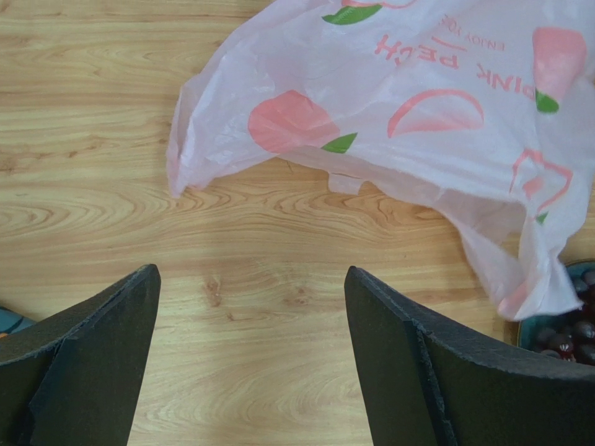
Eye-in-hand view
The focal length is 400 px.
Relative to the gripper, how far over to the left or right is the crinkly translucent pink plastic bag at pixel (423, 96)?

right: 12.8 cm

How far in front of the tool tip does the crinkly translucent pink plastic bag sit along the gripper's axis, ignoring sideways offset?

19.2 cm

